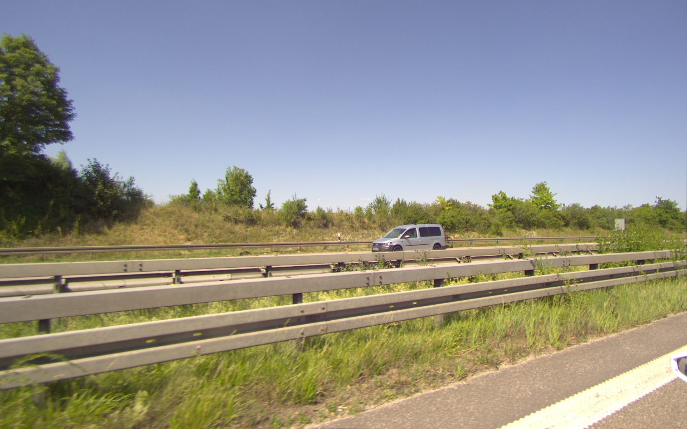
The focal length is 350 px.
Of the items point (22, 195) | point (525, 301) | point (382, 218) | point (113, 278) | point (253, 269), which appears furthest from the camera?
point (382, 218)

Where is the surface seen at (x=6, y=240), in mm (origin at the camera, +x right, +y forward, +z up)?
(-18413, 19095, -1190)

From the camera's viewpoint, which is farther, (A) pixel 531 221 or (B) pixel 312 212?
(A) pixel 531 221

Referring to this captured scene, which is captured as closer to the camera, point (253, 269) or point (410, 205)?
point (253, 269)

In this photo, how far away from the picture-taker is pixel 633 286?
6.08 metres

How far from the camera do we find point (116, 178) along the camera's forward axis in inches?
1111

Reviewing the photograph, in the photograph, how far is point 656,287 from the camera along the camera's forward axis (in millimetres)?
6355

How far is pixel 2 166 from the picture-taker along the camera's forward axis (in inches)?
842

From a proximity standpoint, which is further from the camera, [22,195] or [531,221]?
[531,221]

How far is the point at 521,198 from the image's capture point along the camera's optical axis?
177 ft

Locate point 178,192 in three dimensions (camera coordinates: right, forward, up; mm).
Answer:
(-14487, 30343, 2037)

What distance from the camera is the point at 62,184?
2372 centimetres

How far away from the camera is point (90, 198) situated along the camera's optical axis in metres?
23.0

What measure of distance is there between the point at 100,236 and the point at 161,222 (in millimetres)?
4291

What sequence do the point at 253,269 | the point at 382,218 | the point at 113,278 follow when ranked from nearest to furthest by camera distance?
the point at 113,278, the point at 253,269, the point at 382,218

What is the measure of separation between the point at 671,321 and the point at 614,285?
0.92 metres

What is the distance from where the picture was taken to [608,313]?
5.02 meters

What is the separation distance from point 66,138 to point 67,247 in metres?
9.78

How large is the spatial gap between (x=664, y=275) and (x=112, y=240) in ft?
85.3

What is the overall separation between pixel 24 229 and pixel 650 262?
90.8 feet

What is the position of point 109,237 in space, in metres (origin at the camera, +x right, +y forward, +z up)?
(-14.92, 22.21, -1.26)

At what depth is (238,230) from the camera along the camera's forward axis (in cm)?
2919

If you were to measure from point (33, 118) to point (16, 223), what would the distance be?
6038 millimetres
